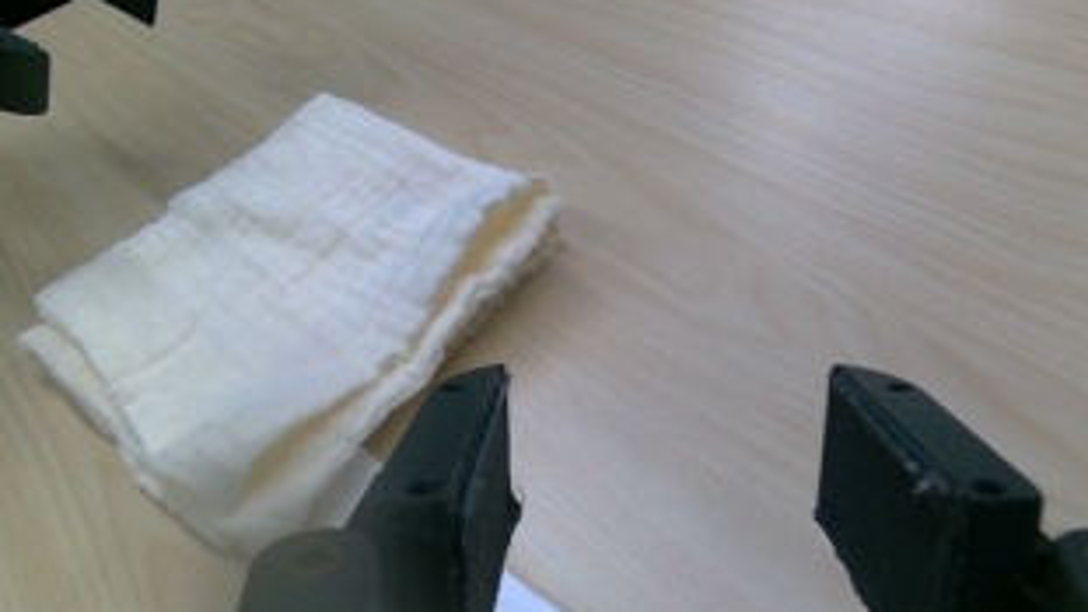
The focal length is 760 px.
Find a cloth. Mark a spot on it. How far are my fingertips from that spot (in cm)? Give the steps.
Where the fingertips would meet: pixel (660, 435), depth ≈ 11.2 cm
Cloth: pixel (239, 340), depth ≈ 23.2 cm
Forward = object depth − fingertip depth = 23.2 − 11.2 = 12.0 cm
Right of the fingertips ≈ -11.9 cm
Down from the fingertips ≈ -2.0 cm
Distance = √(forward² + right² + down²) = √(12.0² + (-11.9)² + (-2.0)²) = 17.0 cm
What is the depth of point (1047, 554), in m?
0.069
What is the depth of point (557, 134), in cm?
30.1
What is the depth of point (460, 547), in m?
0.072
